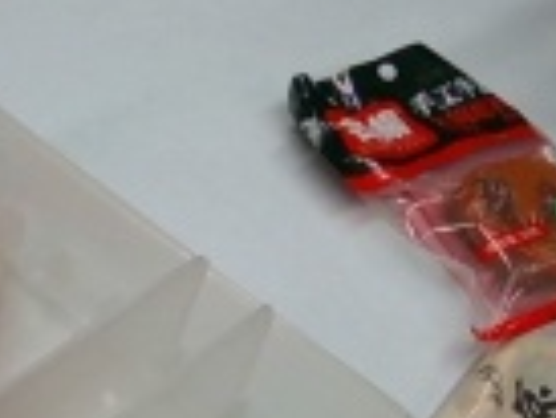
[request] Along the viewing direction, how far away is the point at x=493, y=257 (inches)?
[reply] 12.8 in, roughly.
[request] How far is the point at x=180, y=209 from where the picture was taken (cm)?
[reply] I'd say 33.6 cm.
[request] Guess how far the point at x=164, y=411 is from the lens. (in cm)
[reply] The point at x=164, y=411 sits about 21.2 cm away.
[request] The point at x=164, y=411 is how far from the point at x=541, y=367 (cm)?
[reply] That's roughly 14.8 cm.
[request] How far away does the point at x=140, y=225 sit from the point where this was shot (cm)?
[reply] The camera is 25.1 cm from the point at x=140, y=225.
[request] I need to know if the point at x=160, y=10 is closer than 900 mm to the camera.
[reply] Yes.
